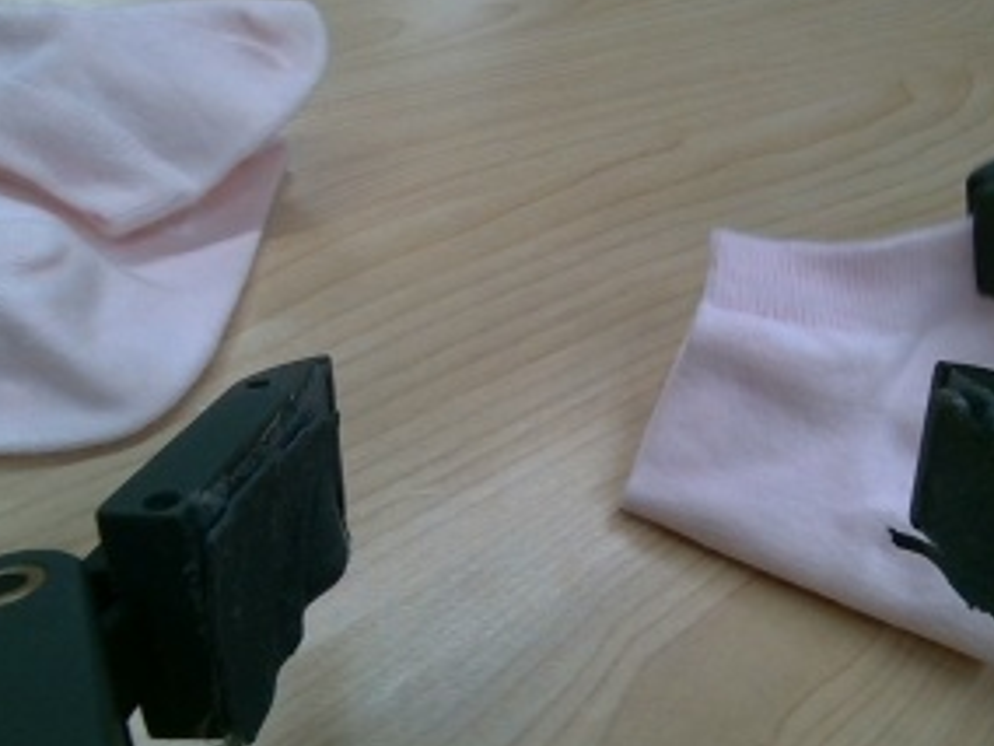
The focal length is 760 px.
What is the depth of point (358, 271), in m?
0.177
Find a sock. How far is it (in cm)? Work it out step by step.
Position in the image: (778, 457)
Endpoints: (831, 598), (972, 259)
Apparent size = √((972 - 831)² + (598 - 259)²) = 367 px
Real size ≈ 6.9 cm
Depth = focal length · real size / apparent size = 760 · 6.9 / 367 = 14.3 cm
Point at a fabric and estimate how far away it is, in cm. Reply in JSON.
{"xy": [43, 260], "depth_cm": 13.7}
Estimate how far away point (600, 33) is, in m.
0.285
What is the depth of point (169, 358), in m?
0.144
